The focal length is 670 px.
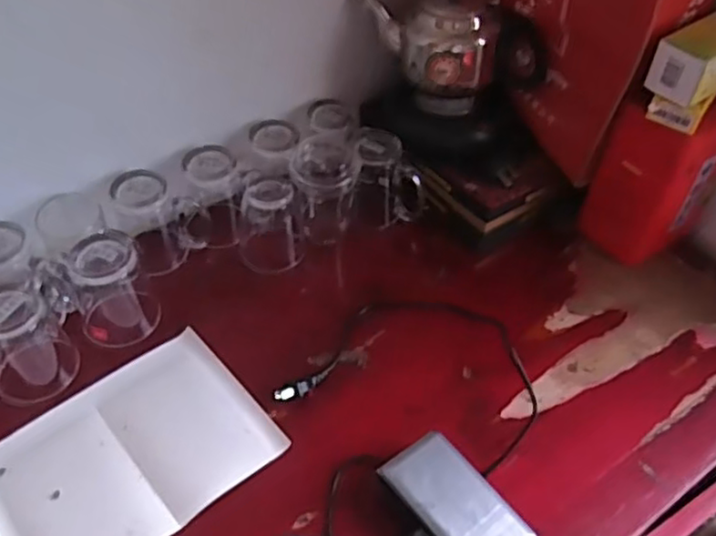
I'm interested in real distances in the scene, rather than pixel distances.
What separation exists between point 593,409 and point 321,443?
0.908 ft

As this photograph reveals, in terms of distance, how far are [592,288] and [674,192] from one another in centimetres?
13.8

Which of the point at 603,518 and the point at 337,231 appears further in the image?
the point at 337,231

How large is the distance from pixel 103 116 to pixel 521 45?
47.9 cm

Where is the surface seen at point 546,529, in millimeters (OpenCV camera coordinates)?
(165, 229, 590)

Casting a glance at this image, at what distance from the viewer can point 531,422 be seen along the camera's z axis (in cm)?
65.5

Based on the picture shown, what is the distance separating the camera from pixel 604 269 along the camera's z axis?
79.6 centimetres

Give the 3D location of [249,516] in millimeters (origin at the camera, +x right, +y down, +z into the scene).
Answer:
(-96, 220, 595)

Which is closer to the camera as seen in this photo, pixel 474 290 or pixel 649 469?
pixel 649 469

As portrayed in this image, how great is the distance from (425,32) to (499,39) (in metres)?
0.084

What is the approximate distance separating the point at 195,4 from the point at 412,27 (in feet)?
0.782

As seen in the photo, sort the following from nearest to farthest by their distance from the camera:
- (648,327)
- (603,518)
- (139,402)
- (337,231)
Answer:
(603,518) < (139,402) < (648,327) < (337,231)

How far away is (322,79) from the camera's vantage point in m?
0.824

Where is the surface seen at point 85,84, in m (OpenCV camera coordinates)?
(-0.280, -0.189, 0.692)

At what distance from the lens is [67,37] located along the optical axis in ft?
2.150

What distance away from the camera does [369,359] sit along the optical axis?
70.9cm

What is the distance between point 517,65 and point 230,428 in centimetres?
52.7

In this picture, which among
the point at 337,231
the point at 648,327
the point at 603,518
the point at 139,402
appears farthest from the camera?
the point at 337,231

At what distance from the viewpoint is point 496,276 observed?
2.732 feet

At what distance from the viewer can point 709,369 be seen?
2.357ft

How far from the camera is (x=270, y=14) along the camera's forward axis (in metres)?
0.749

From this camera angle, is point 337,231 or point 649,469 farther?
point 337,231

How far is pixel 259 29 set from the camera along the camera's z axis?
2.476 feet
